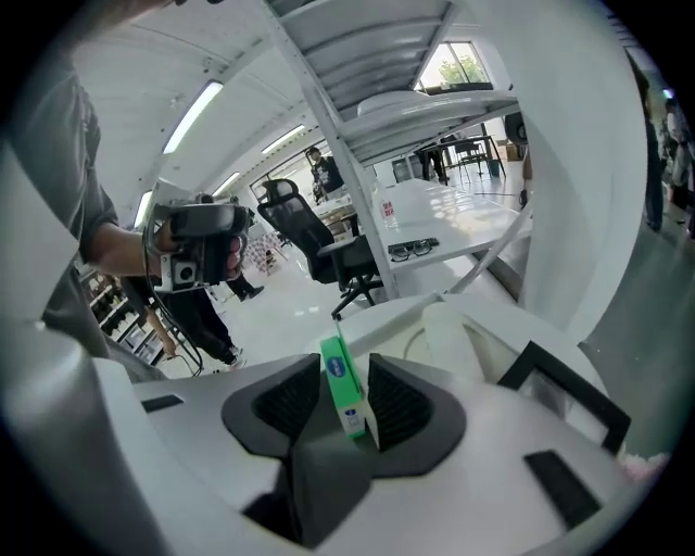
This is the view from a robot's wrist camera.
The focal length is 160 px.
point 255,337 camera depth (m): 1.55
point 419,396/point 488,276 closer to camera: point 419,396
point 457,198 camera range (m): 0.78
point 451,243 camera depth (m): 0.49
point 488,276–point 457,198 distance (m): 0.50
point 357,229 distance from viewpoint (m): 1.30
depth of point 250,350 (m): 1.41
